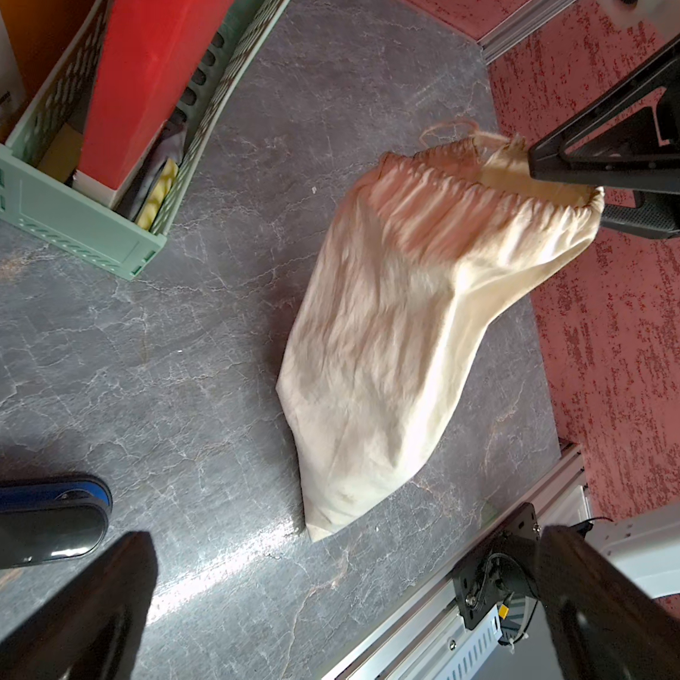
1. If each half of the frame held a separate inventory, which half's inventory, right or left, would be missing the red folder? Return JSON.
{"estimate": "right"}
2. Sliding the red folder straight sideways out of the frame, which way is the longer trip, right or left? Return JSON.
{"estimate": "right"}
